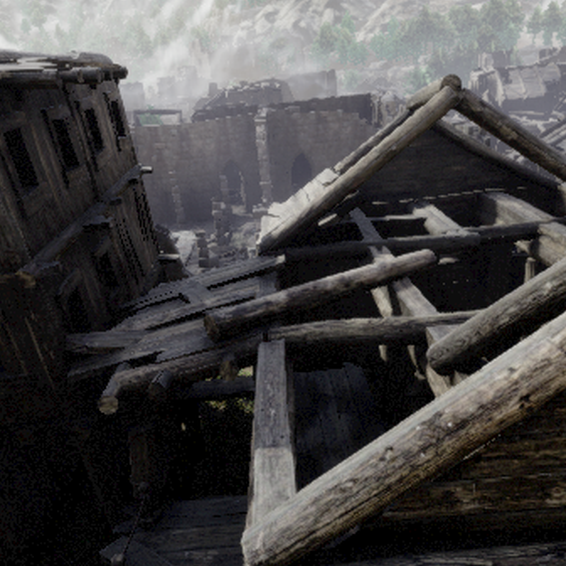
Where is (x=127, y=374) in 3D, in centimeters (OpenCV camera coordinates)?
(-239, 145, 816)

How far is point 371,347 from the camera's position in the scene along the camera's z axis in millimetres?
18831

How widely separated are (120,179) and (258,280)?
6194 mm

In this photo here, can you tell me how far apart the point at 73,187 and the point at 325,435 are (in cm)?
716

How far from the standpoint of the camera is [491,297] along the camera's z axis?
627 inches

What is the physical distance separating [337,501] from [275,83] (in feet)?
275

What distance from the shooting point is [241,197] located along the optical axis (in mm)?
48246

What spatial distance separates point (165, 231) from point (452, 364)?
1884 cm

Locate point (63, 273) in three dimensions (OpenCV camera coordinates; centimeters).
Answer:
(-397, -10, 991)

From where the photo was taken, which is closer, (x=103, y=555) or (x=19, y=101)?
(x=103, y=555)

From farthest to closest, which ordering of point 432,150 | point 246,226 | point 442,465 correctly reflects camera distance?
point 246,226 > point 432,150 > point 442,465

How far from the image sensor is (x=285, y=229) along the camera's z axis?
12.4 m

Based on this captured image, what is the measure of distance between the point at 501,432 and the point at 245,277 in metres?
7.92

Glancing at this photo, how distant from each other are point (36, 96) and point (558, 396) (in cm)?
1031

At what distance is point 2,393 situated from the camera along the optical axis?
9040 mm

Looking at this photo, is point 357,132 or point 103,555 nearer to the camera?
point 103,555

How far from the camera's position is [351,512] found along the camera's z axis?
3.60 metres

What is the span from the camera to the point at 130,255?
14.2 m

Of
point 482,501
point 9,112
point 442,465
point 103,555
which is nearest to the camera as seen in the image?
point 442,465

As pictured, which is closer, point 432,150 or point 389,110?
point 432,150

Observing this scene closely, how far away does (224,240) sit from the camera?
34.0 m

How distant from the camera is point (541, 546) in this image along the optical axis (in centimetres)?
375

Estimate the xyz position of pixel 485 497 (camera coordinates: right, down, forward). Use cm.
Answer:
(151, 160, 378)
